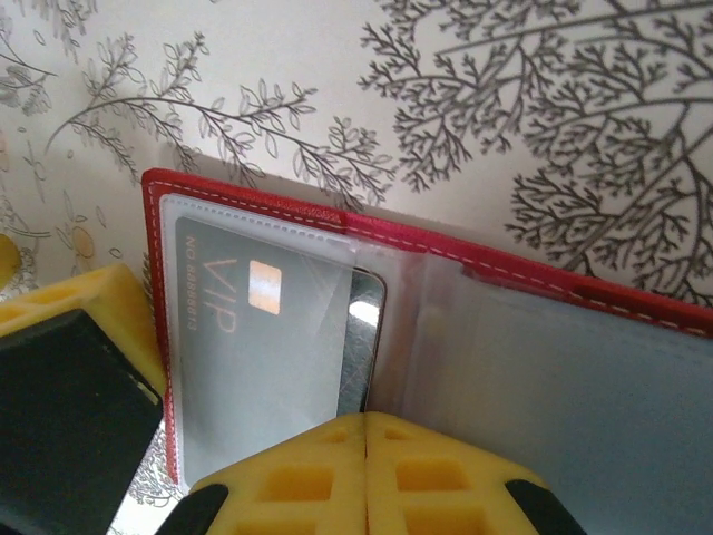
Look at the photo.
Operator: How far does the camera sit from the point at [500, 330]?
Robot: 7.7 cm.
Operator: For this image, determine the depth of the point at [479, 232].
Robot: 7.5 cm.
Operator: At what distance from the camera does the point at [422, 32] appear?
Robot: 7.1 cm.
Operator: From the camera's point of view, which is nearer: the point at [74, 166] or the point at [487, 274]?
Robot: The point at [487, 274].
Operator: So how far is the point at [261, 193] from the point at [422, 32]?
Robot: 4.7 cm.
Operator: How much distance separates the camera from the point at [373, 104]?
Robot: 7.9 cm.
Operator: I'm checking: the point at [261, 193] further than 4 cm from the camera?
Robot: Yep.
